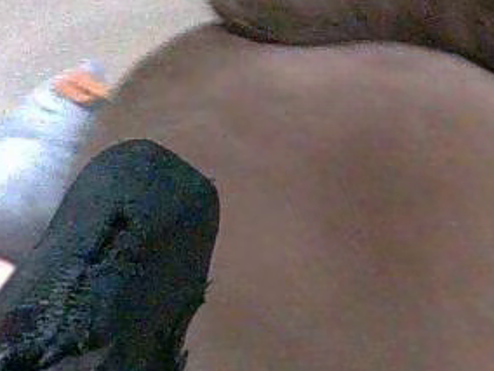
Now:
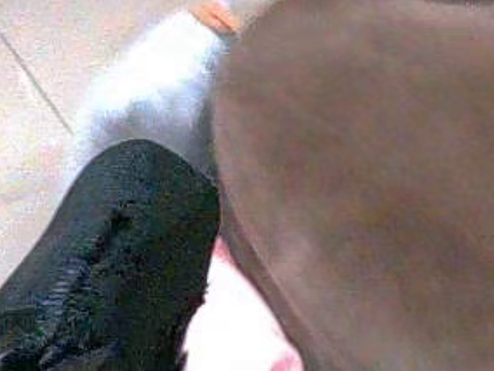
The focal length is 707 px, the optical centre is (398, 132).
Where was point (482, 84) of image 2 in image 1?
[337, 160]
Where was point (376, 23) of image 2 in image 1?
[237, 92]
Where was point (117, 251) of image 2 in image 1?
on the gripper
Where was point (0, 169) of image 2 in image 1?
out of view
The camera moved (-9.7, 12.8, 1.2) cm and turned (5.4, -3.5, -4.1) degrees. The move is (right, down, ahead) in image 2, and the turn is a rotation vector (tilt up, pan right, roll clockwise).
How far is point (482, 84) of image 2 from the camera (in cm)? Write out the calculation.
In image 1: (337, 160)
Lens distortion: small
Without the rotation = (337, 160) rotated by (-5.4, 3.5, 4.1) degrees = (376, 224)
Disparity in y = 224 - 84 = 140 px
Pixels from centre = 224 - 132 = 92 px
Depth = (focal length * move down - pixels from centre * move ahead) / disparity = (707 * 12.8 - 92 * 1.2) / 140 = (9049.6 - 110.4) / 140 = 8939.2 / 140 = 63.9 cm
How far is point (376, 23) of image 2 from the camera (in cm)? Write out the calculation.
In image 1: (237, 92)
Lens distortion: small
Without the rotation = (237, 92) rotated by (-5.4, 3.5, 4.1) degrees = (283, 149)
Disparity in y = 149 - 23 = 126 px
Pixels from centre = 149 - 132 = 17 px
Depth = (focal length * move down - pixels from centre * move ahead) / disparity = (707 * 12.8 - 17 * 1.2) / 126 = (9049.6 - 20.4) / 126 = 9029.2 / 126 = 71.7 cm
